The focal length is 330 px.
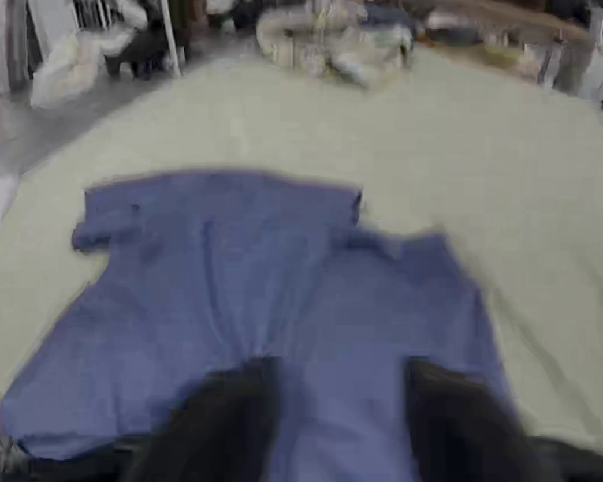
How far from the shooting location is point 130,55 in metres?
2.003

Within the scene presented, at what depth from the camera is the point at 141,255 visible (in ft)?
0.971

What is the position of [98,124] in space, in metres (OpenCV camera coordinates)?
(-0.372, -0.199, 0.501)

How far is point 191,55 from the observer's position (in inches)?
97.01

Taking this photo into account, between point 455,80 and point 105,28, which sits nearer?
point 455,80

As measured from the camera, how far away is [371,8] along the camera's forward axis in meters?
1.099

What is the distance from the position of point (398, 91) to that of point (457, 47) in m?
1.181

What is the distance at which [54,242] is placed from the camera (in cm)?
32.4

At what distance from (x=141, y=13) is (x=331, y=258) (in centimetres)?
266.2

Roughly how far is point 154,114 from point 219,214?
31.9cm

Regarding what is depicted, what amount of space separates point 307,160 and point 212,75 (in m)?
0.374

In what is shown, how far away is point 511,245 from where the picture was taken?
308 mm

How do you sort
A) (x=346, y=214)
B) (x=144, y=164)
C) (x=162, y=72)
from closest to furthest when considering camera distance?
1. (x=346, y=214)
2. (x=144, y=164)
3. (x=162, y=72)

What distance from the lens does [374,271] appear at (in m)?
0.282

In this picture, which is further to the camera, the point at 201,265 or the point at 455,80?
the point at 455,80

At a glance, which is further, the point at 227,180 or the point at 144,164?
the point at 144,164

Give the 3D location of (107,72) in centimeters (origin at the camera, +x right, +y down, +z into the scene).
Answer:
(-167.9, -136.9, 224.4)

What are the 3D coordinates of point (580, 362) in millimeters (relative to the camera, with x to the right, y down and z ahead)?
(249, 119, 215)

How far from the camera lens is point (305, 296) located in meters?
0.266

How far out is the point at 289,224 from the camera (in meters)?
0.314

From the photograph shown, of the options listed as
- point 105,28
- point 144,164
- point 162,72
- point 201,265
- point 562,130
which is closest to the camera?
point 201,265

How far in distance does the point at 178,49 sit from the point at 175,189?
96.61 inches

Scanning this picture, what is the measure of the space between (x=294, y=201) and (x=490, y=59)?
149.3 centimetres
